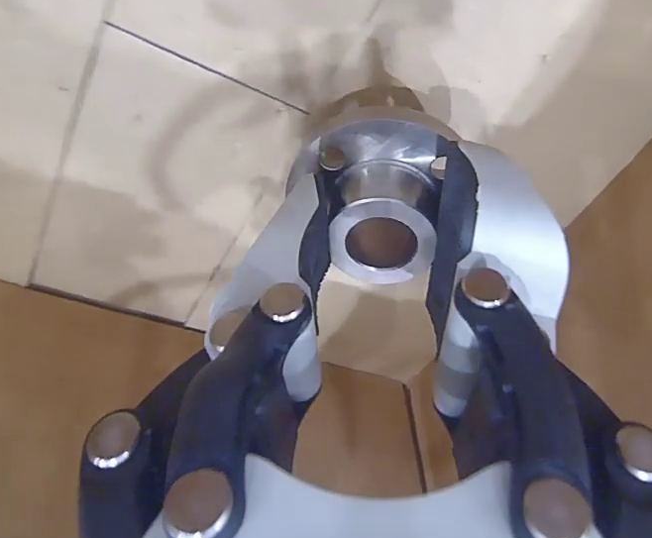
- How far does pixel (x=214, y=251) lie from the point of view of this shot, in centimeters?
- about 18.4 centimeters
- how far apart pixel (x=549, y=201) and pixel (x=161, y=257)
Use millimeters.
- about 147 millimeters
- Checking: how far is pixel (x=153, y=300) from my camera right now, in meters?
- about 0.201 meters
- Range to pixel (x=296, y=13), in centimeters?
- about 12.1 centimeters
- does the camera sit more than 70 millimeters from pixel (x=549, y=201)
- yes
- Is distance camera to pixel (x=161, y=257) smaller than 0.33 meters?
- yes
